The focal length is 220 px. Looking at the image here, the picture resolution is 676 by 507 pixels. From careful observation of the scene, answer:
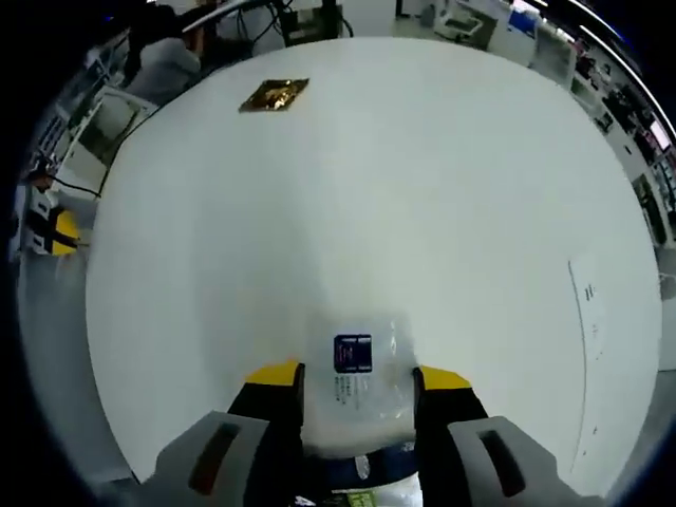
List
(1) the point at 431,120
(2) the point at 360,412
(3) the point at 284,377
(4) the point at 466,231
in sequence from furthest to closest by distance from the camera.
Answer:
(1) the point at 431,120 → (4) the point at 466,231 → (2) the point at 360,412 → (3) the point at 284,377

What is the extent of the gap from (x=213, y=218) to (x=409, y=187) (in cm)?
14.5

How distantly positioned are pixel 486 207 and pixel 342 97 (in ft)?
0.543

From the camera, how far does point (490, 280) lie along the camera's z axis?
130 mm

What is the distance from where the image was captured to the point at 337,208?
14.2 cm

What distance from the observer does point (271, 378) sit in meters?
0.083

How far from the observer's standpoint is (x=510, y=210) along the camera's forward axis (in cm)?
14.3

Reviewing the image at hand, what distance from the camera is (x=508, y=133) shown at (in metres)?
0.168

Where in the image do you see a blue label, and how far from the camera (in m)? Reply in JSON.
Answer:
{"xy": [353, 356], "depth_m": 0.118}

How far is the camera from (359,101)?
0.171 metres

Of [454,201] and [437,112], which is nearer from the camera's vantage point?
[454,201]

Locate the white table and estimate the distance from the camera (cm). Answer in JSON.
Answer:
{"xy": [423, 190], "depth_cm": 14.5}

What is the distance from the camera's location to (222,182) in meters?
0.149

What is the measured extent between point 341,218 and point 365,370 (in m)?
0.094

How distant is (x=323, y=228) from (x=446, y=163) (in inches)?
4.30

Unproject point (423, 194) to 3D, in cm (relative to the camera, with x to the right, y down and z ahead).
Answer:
(4.9, -4.9, 14.4)

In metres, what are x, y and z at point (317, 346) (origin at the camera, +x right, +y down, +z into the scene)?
(-0.020, 0.047, 0.121)

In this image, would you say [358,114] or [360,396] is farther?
[358,114]

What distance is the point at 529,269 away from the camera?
0.131 m
